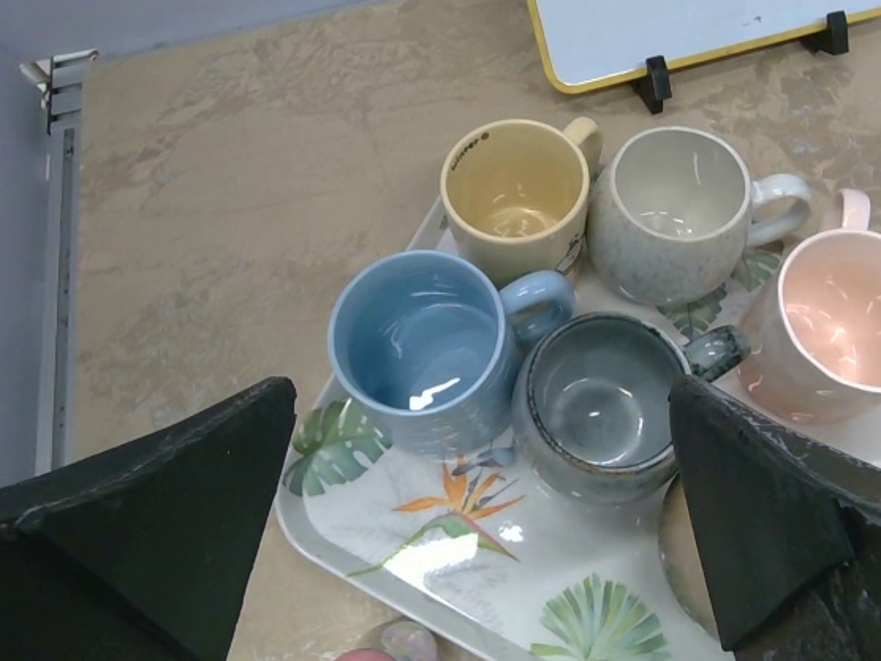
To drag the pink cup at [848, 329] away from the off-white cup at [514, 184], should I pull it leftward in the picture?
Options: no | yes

no

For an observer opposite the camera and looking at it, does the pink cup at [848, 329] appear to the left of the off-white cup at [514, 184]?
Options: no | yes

yes

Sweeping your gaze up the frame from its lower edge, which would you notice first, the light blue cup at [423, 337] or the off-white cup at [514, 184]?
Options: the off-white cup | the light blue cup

the light blue cup

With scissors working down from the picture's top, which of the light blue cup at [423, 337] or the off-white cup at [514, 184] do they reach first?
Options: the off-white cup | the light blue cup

the off-white cup

